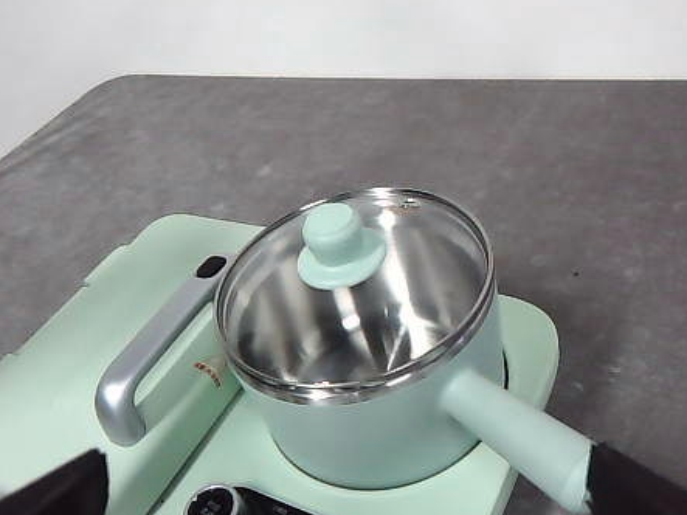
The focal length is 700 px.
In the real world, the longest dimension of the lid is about fifteen centimetres.
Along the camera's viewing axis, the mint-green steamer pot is thirty-seven centimetres out.
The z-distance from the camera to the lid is thirty-seven centimetres.
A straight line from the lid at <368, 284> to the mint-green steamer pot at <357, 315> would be two centimetres long.
